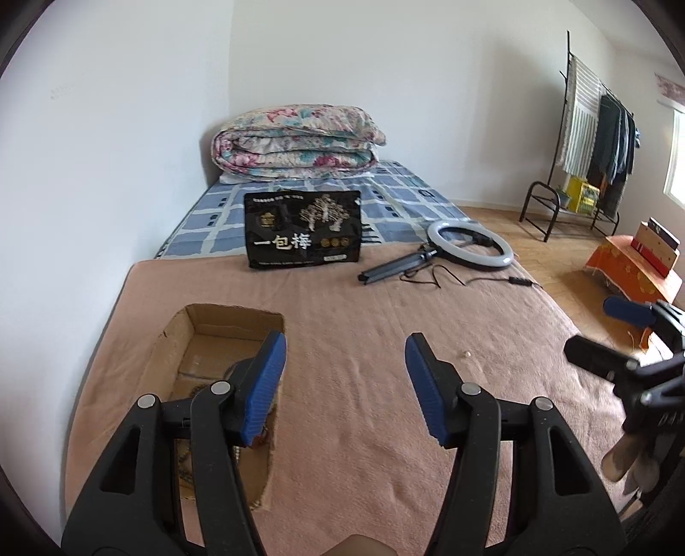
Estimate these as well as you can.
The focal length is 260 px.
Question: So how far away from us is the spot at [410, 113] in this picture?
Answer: Maybe 55.9 inches.

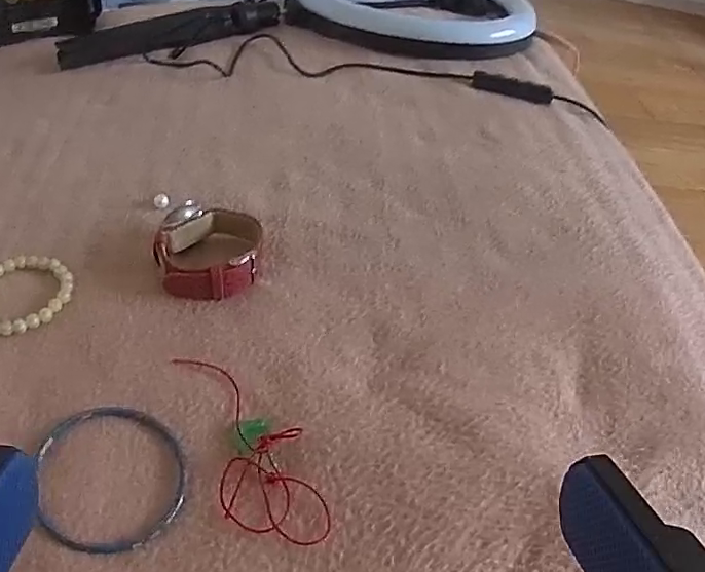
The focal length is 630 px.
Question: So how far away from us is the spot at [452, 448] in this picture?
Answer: Maybe 10.8 inches.

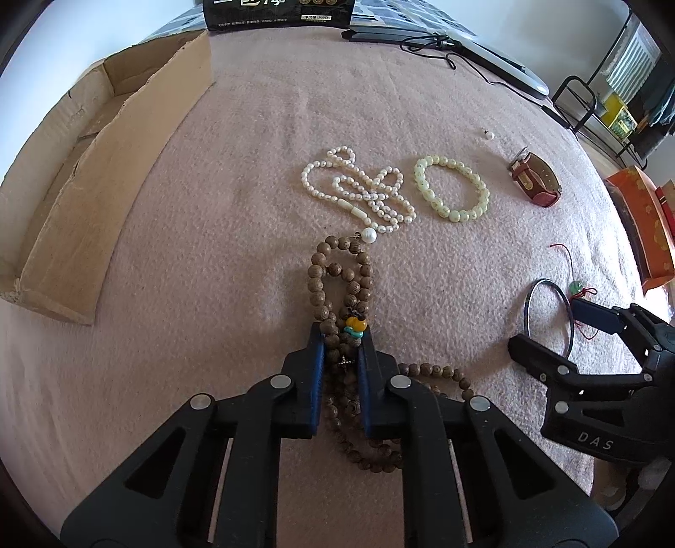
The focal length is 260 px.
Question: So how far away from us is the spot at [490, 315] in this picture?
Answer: Maybe 5.3 inches.

